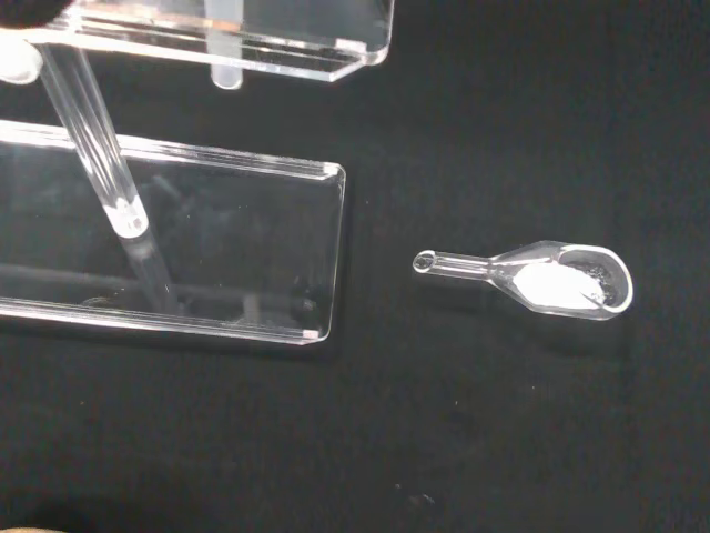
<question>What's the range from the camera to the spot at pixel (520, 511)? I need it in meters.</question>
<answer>That's 0.300m.</answer>
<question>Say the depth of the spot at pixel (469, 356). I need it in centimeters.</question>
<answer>About 32.4cm from the camera.</answer>
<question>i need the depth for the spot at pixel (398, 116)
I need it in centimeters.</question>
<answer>Somewhere near 37.5cm.</answer>
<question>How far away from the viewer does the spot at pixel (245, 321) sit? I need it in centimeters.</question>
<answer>Roughly 31.8cm.</answer>
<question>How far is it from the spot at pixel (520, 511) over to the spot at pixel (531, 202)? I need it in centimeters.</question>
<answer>15.7cm</answer>
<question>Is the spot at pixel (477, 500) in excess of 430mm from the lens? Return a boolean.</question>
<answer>False</answer>
